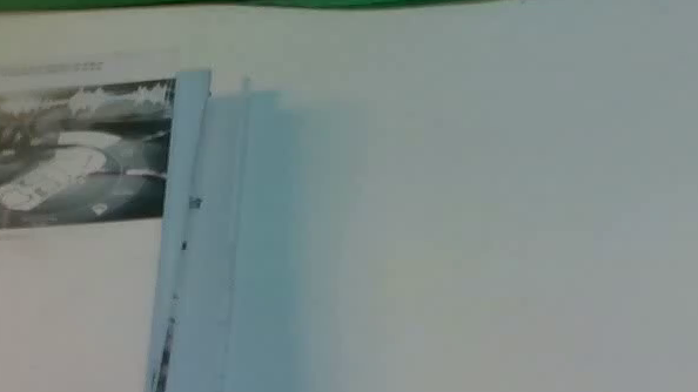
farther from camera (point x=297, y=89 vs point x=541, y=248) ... point x=297, y=89
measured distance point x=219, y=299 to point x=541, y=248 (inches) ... 4.2
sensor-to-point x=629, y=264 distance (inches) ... 13.5
